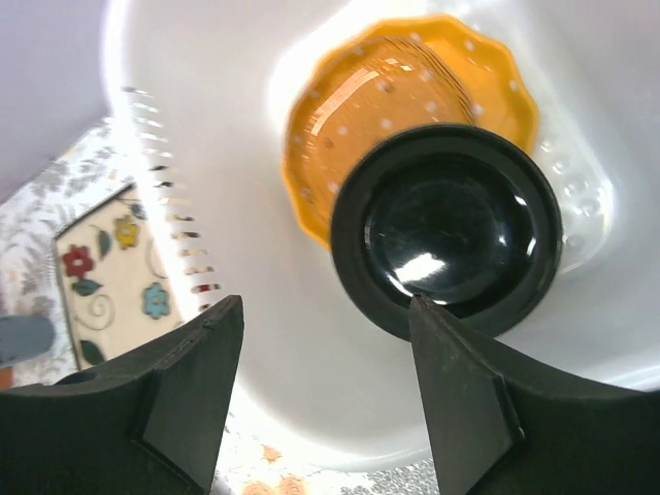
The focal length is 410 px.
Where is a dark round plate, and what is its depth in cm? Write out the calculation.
Pixel: (446, 216)
Endpoints: (332, 236), (560, 226)
Apparent span = √((560 - 332)² + (236 - 226)²) = 228 px
True span ≈ 14.4 cm
Distance = focal length · true span / apparent span = 410 · 14.4 / 228 = 25.9 cm
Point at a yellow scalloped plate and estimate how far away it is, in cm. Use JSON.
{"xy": [477, 59], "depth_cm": 28.7}
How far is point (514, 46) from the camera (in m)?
0.29
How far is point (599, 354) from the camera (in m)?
0.19
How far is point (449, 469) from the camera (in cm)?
10.2
